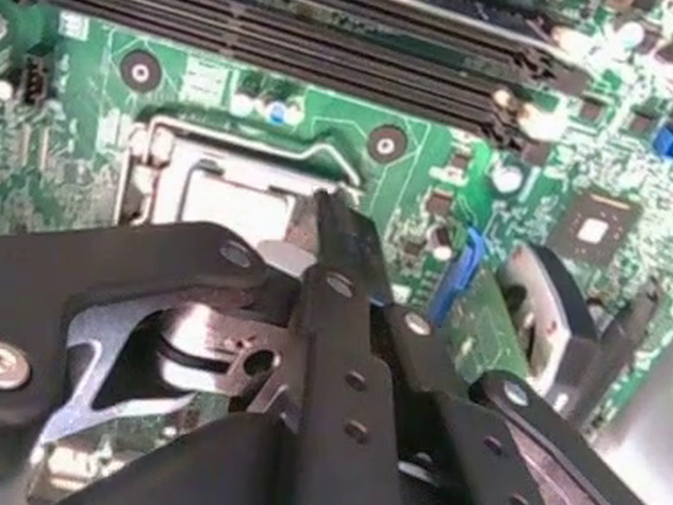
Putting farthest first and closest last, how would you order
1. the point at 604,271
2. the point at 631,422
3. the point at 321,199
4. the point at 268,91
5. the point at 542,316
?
the point at 631,422
the point at 604,271
the point at 268,91
the point at 542,316
the point at 321,199

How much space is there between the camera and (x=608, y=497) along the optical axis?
106mm

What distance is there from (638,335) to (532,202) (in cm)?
5.8

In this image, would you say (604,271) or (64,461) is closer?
(604,271)

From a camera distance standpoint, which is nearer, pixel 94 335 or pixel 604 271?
pixel 94 335

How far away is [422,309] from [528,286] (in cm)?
5.9

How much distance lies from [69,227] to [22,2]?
0.08 meters

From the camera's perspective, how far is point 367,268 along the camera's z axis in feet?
0.46

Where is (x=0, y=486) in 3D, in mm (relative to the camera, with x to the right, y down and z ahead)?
(-35, 24, 70)

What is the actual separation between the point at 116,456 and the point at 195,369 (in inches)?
7.58

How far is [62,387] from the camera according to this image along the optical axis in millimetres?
73

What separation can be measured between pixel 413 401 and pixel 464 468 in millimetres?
20

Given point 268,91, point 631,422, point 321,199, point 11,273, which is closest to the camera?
point 11,273

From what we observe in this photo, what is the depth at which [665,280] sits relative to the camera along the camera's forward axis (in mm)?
239

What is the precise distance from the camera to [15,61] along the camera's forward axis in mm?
201

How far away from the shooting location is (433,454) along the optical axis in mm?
100

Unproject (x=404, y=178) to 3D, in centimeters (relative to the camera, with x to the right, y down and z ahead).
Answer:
(2.1, -2.3, 22.1)

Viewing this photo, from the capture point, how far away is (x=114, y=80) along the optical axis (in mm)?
205

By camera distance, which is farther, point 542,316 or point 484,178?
point 484,178

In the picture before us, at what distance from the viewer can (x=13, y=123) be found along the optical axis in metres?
0.21

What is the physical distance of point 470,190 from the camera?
0.22m

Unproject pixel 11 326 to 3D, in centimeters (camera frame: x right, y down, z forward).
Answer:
(-3.7, 0.8, 7.6)

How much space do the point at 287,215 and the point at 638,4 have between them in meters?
0.11
